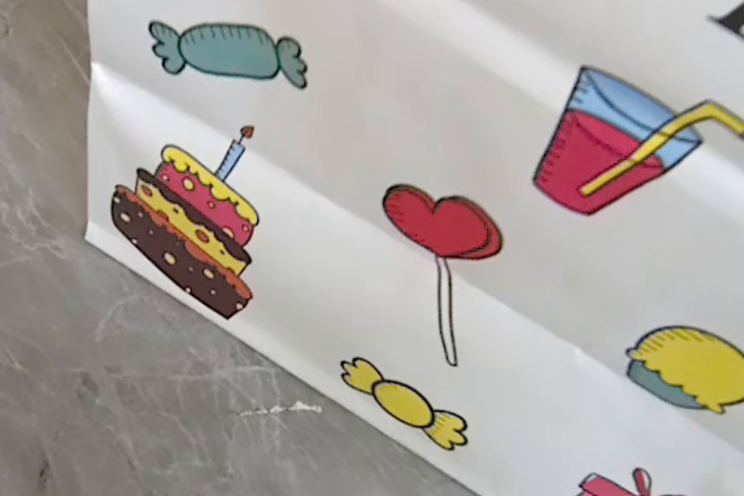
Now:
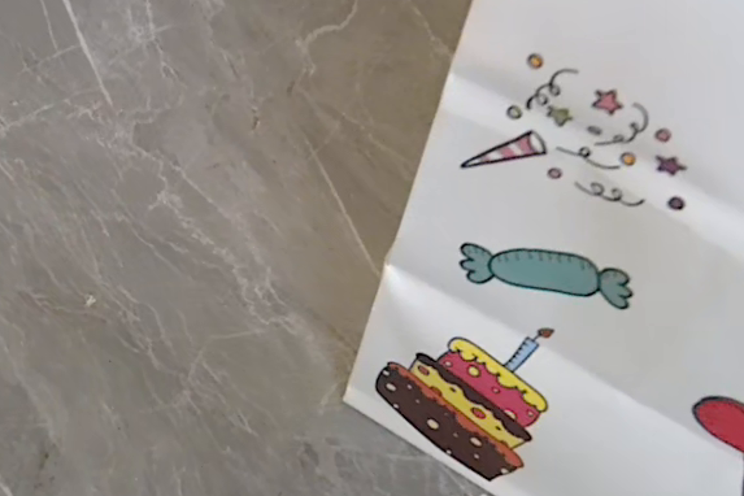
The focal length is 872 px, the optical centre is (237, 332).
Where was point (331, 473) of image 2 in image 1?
[111, 402]
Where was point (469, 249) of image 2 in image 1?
moved
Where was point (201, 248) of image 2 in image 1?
out of view
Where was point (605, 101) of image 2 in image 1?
moved
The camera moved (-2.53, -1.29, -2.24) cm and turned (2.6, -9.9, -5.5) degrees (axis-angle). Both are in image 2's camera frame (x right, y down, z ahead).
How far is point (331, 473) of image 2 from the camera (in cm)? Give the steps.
Same point in image 1: (111, 402)
Lens distortion: small, but non-square pixels can throw off triangulation
Estimated depth ≈ 28.5 cm
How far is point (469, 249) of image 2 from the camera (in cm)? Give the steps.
Same point in image 1: it moved, so can't triangulate
Estimated depth ≈ 20.3 cm
